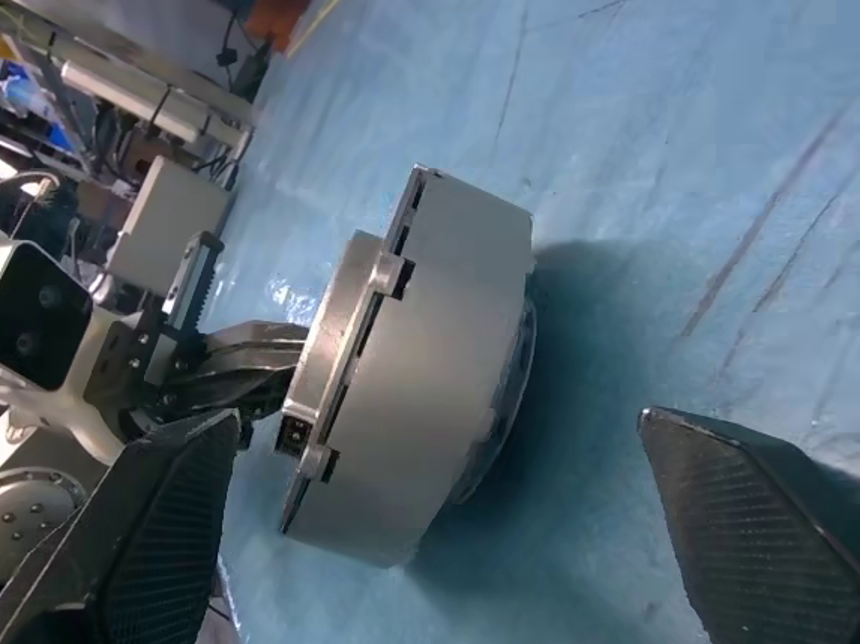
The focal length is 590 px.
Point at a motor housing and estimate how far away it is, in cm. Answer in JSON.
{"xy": [457, 361], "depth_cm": 11.7}
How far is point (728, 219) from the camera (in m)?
0.122
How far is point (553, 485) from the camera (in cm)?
13.5
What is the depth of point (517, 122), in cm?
21.7
